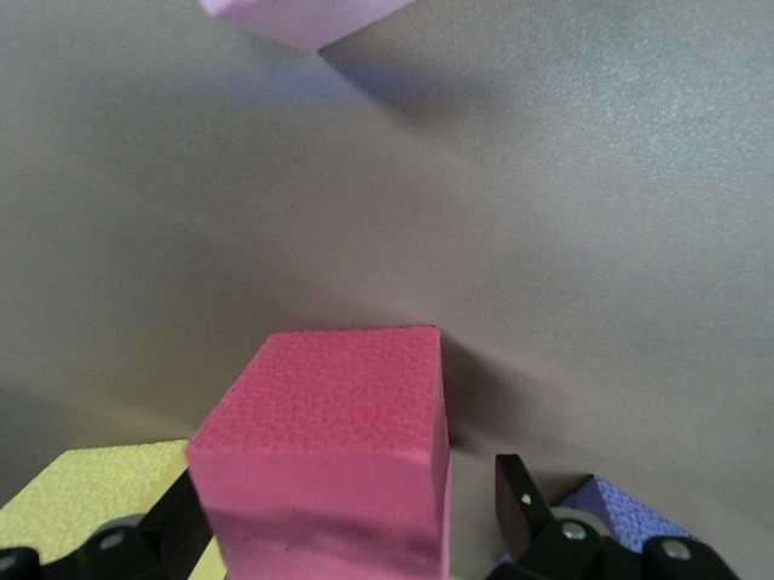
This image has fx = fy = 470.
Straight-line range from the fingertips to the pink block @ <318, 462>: 6.5 cm.
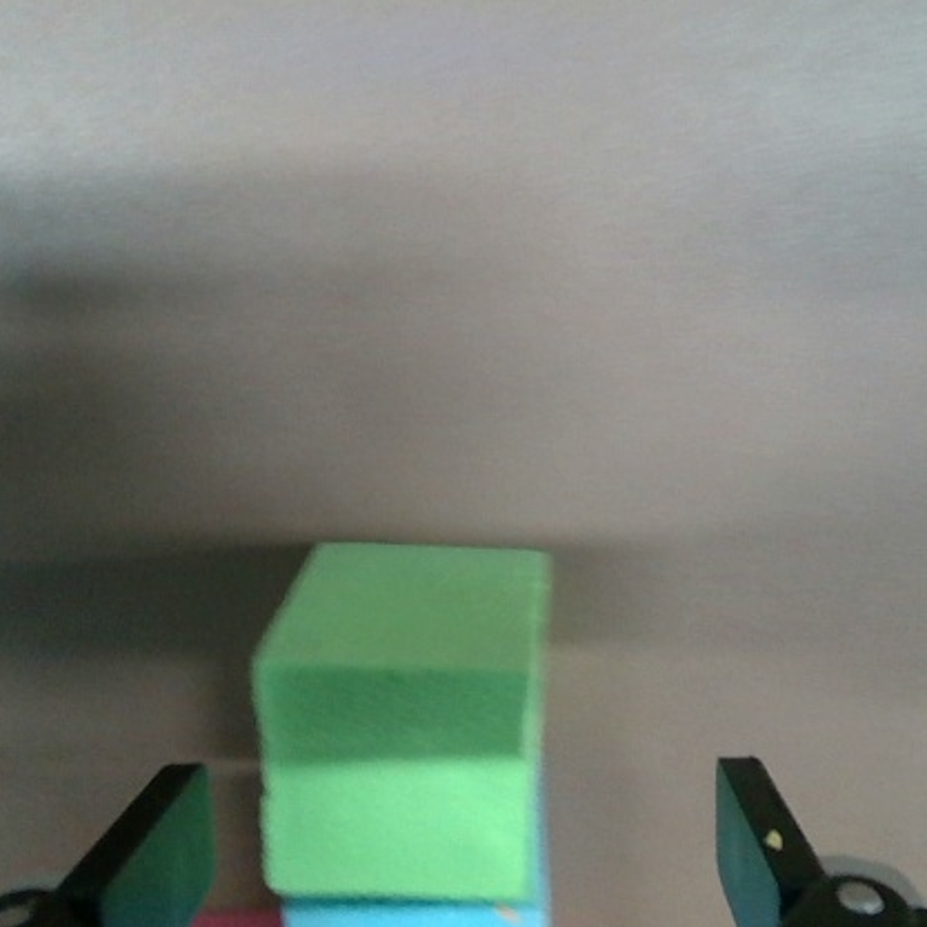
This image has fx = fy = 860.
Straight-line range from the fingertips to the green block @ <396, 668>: 2.4 cm.
